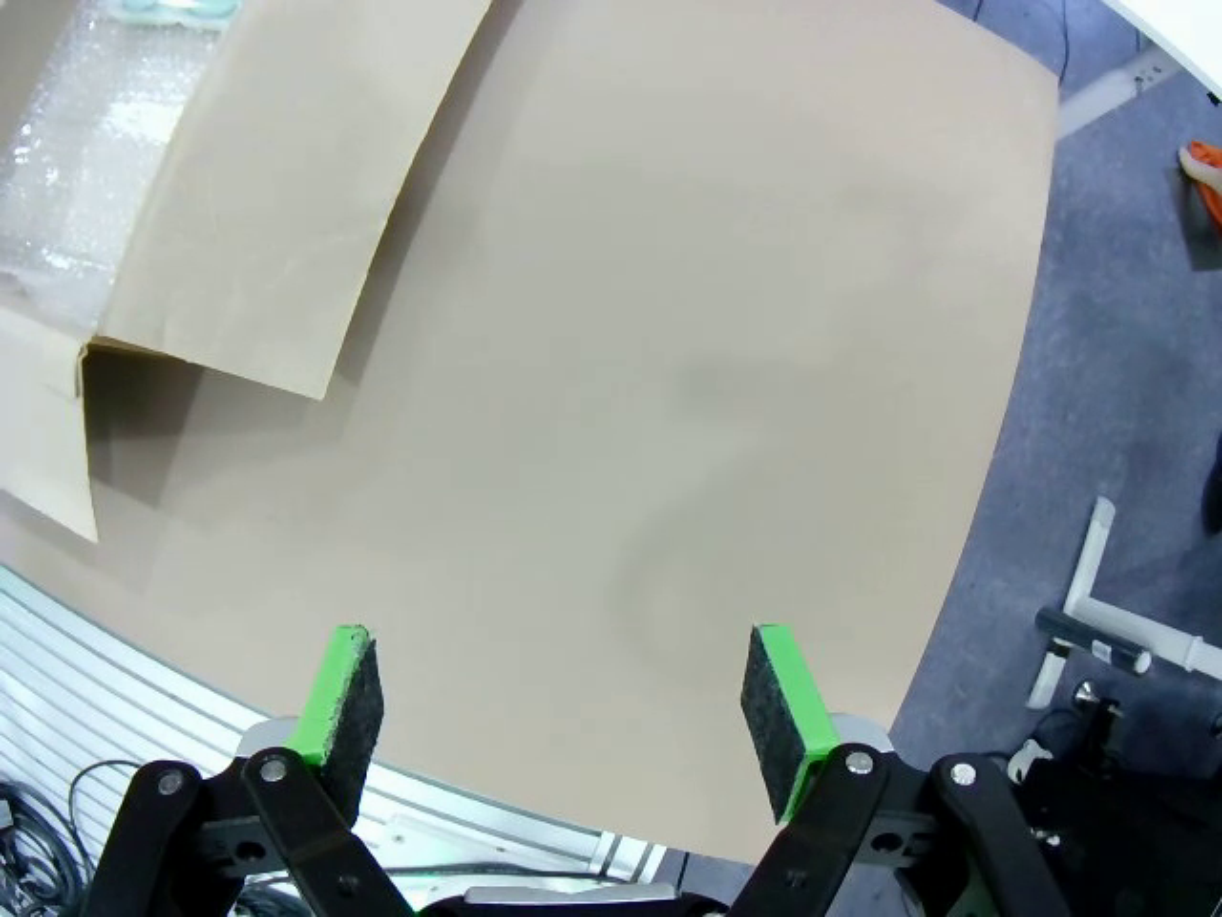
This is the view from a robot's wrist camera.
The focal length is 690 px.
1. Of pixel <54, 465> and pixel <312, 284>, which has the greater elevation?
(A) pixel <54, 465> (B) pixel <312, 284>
(A)
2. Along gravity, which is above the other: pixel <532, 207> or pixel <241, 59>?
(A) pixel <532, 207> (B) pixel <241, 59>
(B)
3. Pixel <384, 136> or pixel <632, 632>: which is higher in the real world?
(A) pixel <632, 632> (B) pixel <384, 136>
(B)
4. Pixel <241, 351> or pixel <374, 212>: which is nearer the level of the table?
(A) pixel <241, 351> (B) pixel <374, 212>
(B)
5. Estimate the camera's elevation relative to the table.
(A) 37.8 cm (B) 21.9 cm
(A)
